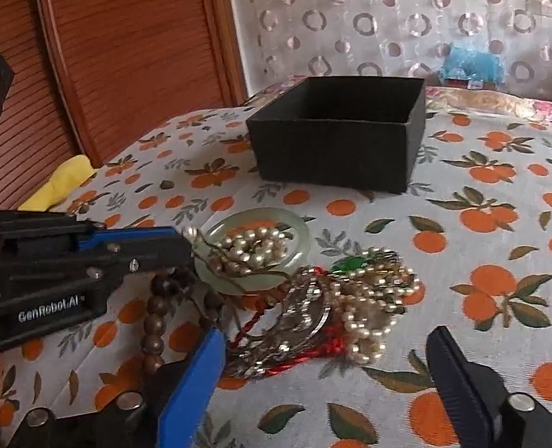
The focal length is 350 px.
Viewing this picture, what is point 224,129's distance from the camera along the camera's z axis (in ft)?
1.401

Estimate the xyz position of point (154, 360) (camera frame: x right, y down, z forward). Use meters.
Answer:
(-0.066, 0.070, 0.165)

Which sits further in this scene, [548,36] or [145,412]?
[548,36]

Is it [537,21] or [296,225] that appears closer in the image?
[296,225]

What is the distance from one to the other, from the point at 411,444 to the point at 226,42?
150.9cm

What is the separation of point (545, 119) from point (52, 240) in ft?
4.581

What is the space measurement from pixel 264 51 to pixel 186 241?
2315 mm

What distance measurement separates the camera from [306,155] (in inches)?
10.33

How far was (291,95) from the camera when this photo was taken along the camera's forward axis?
322 millimetres

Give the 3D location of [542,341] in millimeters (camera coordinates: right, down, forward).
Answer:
(130, 57, 126)

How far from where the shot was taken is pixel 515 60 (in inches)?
57.43

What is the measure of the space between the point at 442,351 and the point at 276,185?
21.7 cm

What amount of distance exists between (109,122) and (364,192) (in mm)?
929

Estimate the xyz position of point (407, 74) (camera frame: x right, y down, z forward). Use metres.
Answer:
(0.770, -0.929, 1.858)

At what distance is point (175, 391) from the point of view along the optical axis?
0.261 ft

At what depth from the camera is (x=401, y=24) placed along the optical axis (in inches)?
66.30

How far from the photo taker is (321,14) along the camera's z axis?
6.086 feet

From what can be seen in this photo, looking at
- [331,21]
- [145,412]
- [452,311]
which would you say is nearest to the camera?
[145,412]

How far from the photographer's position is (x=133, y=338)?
0.620 ft

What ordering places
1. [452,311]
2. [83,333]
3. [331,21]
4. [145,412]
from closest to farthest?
[145,412] → [452,311] → [83,333] → [331,21]

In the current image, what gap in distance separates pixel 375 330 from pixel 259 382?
0.061 metres

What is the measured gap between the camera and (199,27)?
117.6 cm
